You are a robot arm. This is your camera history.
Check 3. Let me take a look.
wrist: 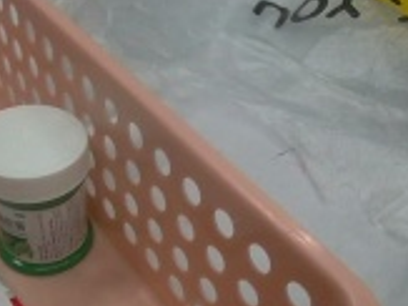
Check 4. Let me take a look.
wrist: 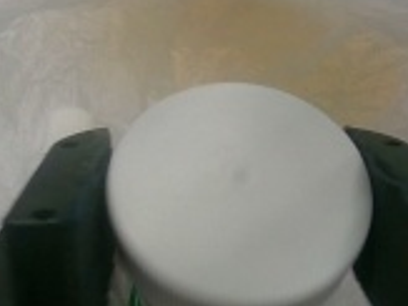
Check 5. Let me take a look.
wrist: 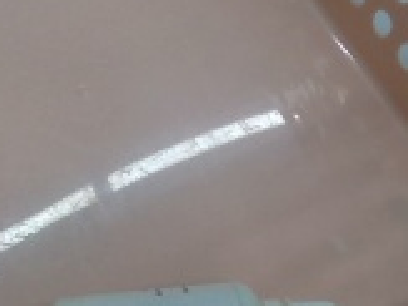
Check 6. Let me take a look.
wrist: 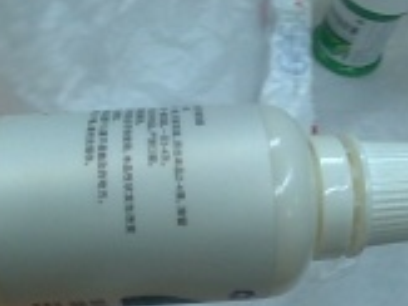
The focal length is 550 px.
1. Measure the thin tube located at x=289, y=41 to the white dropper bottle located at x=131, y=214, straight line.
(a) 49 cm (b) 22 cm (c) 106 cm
(b) 22 cm
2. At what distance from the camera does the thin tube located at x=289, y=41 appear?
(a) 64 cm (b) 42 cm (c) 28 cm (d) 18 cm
(c) 28 cm
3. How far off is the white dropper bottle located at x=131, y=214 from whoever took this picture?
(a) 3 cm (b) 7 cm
(b) 7 cm
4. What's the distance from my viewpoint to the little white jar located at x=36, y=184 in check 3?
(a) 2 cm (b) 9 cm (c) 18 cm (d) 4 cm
(c) 18 cm
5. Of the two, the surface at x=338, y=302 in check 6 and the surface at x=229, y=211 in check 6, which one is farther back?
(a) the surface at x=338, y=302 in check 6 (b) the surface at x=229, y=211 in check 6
(a) the surface at x=338, y=302 in check 6
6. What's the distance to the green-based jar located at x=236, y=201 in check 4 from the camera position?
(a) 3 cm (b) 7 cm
(b) 7 cm
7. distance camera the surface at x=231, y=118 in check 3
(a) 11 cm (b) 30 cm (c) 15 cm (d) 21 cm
(b) 30 cm
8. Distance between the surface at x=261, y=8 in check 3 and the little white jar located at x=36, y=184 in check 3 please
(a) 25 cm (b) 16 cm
(a) 25 cm
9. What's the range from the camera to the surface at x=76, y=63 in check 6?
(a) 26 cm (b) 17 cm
(a) 26 cm
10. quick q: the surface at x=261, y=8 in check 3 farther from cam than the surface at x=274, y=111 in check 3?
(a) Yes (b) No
(a) Yes
